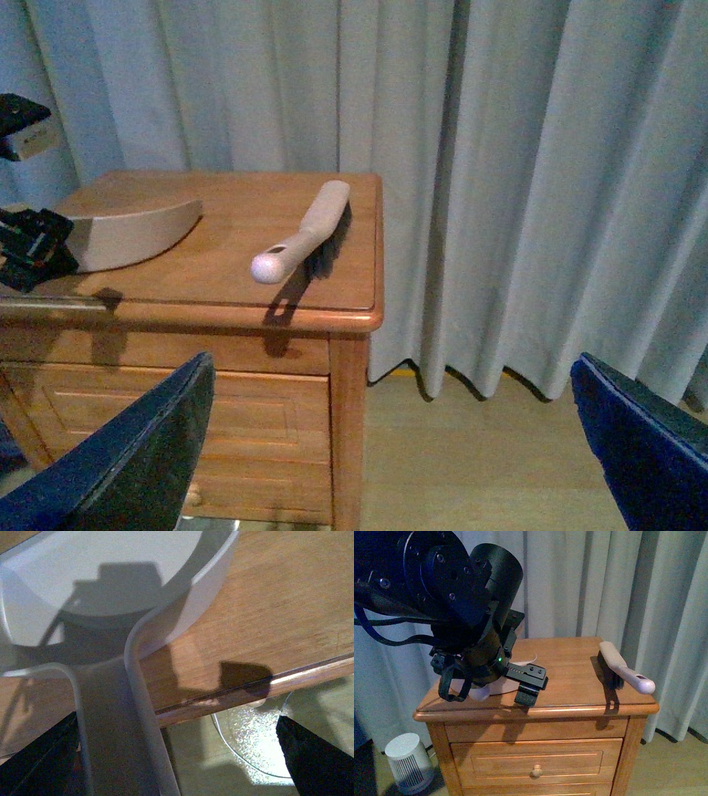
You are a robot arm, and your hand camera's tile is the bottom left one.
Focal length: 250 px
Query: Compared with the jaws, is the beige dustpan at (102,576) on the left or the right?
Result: left
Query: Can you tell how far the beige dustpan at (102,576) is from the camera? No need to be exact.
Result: 20 cm
